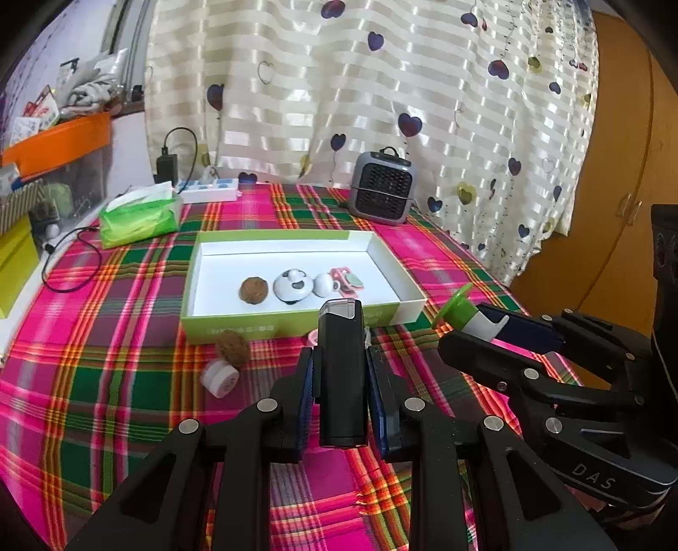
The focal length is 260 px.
**Question:** If this were one lens of a stereo pair, which would show the larger disparity between left and right images: the pink clip or the white round plug?
**Answer:** the white round plug

**Question:** A gripper sweeps horizontally across the image from the left edge to the right edge. Which does it pass first, the grey heater or the white round plug?
**Answer:** the white round plug

**Question:** Panning which way, left or right, would be a mistake if you want the green-and-white knob centred in the shot?
**Answer:** left

**Question:** With zero at the image's left edge, would a horizontal ruler reading at the grey heater exceed one at the walnut?
**Answer:** yes

**Question:** If my eyes are on the green-and-white knob and I'm where the camera is, should I glance right or left to spot the pink clip?
**Answer:** left

**Question:** Which thirds line would the white round plug have to cross the centre of the frame to reach: right or left?
**Answer:** right

